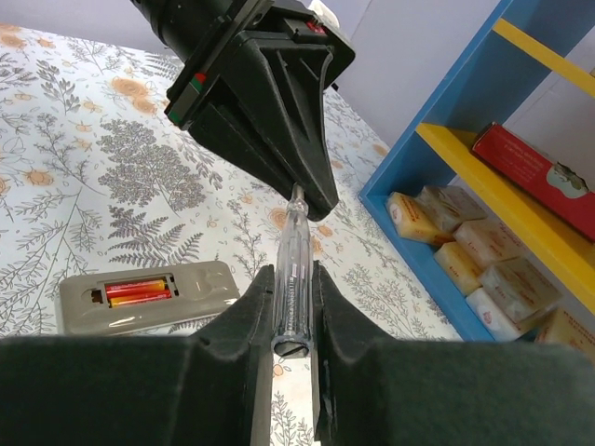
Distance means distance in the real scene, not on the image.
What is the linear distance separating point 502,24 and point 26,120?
50.3 centimetres

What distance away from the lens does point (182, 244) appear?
1.144 feet

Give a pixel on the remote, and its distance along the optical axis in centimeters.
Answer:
(198, 283), 30.1 centimeters

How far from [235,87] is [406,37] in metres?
0.666

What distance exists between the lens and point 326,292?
0.110 metres

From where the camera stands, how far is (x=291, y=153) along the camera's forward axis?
0.164 metres

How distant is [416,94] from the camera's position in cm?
70.5

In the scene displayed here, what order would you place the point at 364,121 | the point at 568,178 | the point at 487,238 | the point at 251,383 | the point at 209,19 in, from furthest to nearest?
1. the point at 364,121
2. the point at 487,238
3. the point at 568,178
4. the point at 209,19
5. the point at 251,383

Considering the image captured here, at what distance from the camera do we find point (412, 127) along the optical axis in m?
0.472

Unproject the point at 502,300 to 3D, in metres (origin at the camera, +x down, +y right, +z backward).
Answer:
(0.092, 0.245, -0.434)

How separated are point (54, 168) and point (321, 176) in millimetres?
298

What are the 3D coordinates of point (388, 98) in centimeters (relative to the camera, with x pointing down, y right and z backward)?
(-25.7, 18.8, -75.4)

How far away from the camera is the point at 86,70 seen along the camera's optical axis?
474 mm

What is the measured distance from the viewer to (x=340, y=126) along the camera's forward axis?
0.712m

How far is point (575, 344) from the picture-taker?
0.402 meters

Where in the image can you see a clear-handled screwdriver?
(292, 233)

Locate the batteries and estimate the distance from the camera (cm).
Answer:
(138, 291), 27.5 cm

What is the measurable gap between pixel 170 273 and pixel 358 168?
0.407 meters

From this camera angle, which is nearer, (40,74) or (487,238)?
(40,74)
